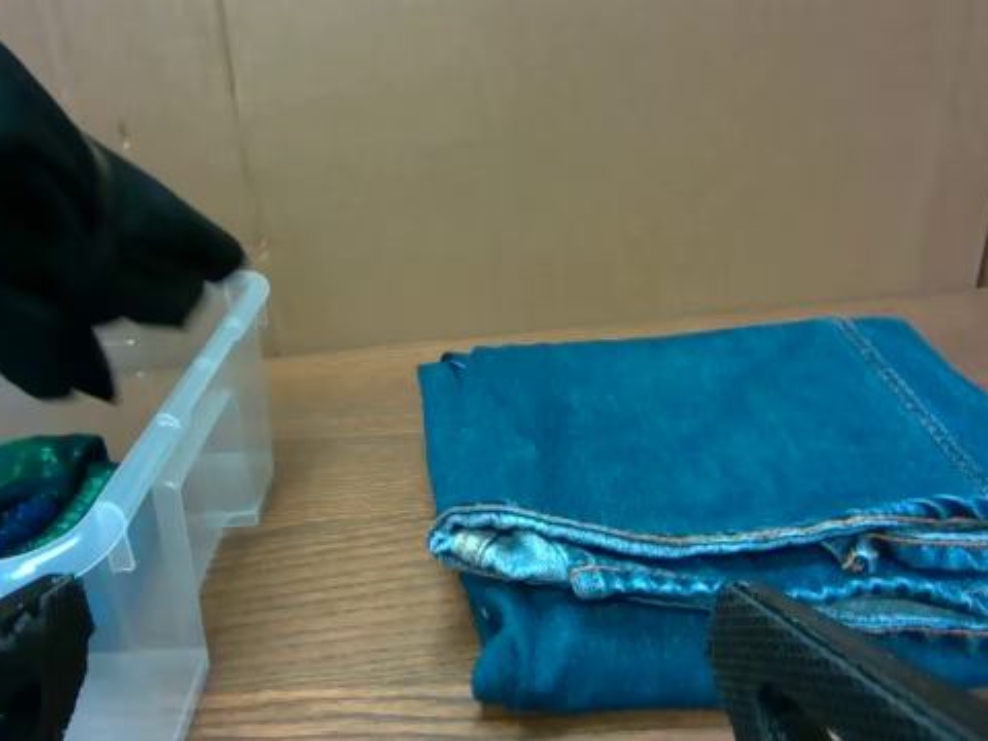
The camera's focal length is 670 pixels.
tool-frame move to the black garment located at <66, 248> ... Left 13.7 cm, up 0.2 cm, forward 19.6 cm.
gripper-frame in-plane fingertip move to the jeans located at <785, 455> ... Right 19.3 cm, down 10.7 cm.
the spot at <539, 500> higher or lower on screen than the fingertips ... Higher.
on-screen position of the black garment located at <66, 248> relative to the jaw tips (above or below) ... Above.
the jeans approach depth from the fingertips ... 21.4 cm.
